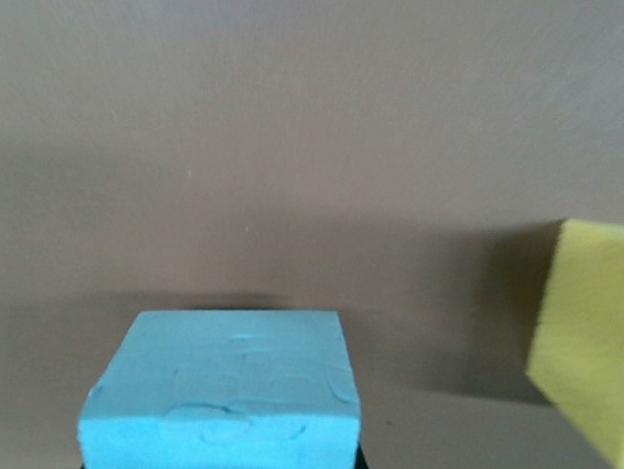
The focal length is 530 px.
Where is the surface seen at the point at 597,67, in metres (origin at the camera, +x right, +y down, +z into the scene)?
(0.093, -0.055, 0.181)

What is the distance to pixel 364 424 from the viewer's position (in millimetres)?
205

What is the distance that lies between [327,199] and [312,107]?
0.032m

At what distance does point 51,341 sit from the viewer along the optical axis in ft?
0.629

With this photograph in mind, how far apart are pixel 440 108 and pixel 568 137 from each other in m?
0.045

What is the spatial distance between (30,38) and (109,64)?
0.027 metres

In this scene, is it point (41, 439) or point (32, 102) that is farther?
point (41, 439)

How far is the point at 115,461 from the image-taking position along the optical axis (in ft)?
0.367

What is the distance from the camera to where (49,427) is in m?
0.199

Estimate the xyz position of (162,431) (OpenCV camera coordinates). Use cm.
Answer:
(-3.3, 4.3, 11.1)

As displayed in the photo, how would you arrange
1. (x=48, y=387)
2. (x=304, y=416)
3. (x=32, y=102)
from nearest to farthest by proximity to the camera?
(x=304, y=416)
(x=32, y=102)
(x=48, y=387)

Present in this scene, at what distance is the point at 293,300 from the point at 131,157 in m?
0.077

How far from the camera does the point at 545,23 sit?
17.8 centimetres

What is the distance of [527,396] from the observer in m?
0.205

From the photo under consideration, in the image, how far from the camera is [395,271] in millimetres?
193

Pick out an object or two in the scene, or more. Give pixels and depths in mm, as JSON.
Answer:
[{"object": "block", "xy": [221, 401], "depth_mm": 118}]

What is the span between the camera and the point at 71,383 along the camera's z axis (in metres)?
0.196

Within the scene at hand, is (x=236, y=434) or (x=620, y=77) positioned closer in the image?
(x=236, y=434)
